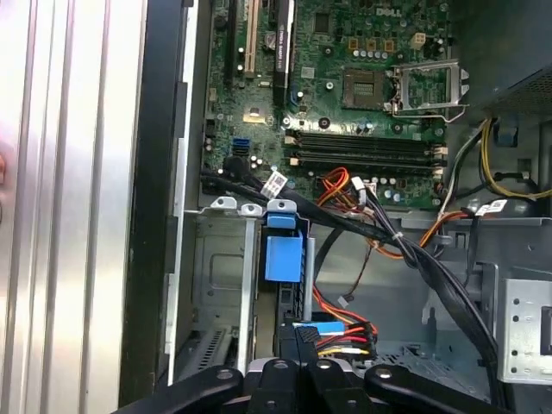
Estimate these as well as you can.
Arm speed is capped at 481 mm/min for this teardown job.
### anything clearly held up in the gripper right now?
No, nothing is clearly held up in the gripper at the bottom edge.

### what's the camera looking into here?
It's looking down into an open desktop computer case.

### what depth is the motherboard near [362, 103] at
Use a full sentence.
The motherboard near [362, 103] lies at roughly 34.8 centimeters from the camera.

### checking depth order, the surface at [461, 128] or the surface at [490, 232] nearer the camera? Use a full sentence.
Between the surface at [461, 128] and the surface at [490, 232], the one closer to the camera is the surface at [490, 232].

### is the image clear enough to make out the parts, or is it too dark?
It's bright and clear enough to make out the main parts, though the left edge is washed out.

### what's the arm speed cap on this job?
The arm speed cap is 481 mm/min.

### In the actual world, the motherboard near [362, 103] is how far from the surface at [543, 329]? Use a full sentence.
The actual distance between the motherboard near [362, 103] and the surface at [543, 329] is close to 24.3 centimeters.

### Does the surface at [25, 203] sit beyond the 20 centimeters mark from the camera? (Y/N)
Y.

